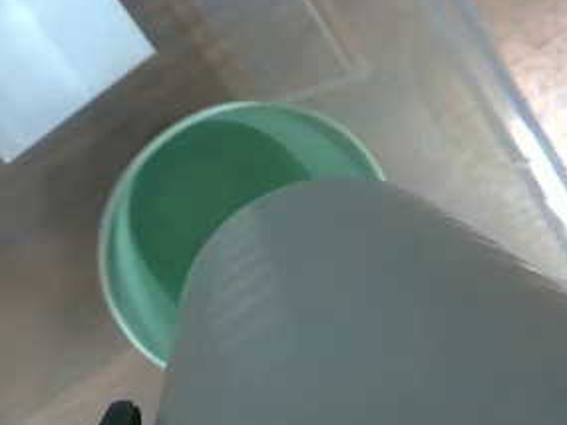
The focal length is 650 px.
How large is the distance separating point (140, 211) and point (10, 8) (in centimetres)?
8.9

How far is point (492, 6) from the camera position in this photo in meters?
0.271

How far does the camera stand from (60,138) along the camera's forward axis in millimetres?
237

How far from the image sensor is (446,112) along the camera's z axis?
275 millimetres

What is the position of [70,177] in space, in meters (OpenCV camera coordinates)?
(-0.082, -0.013, 0.240)

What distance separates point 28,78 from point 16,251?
6.7 cm

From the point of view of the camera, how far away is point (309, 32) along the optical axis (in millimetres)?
255

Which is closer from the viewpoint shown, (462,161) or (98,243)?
(98,243)

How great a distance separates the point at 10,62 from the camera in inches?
8.86

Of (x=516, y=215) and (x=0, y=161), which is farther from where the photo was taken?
(x=516, y=215)

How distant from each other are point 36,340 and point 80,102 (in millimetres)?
98

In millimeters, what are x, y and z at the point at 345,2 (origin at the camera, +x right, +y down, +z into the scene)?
(23, -81, 256)

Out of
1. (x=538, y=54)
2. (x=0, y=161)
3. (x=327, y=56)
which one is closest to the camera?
(x=0, y=161)

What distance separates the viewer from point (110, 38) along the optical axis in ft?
0.767

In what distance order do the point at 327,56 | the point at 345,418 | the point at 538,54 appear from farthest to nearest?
the point at 538,54, the point at 327,56, the point at 345,418

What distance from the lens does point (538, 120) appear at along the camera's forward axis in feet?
0.936

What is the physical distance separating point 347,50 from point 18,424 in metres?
0.201

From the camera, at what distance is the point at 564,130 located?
11.37 inches

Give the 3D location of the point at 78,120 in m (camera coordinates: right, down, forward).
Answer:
(-0.078, -0.035, 0.237)

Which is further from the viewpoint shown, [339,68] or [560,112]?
[560,112]

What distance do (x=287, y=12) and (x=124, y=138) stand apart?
3.10 inches

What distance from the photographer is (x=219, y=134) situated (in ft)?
0.816

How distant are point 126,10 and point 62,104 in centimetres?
4.2
